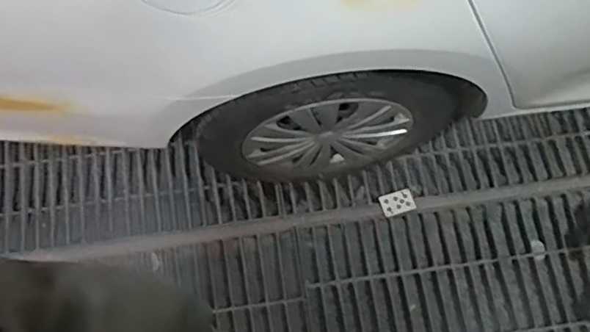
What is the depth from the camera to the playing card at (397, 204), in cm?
159.5
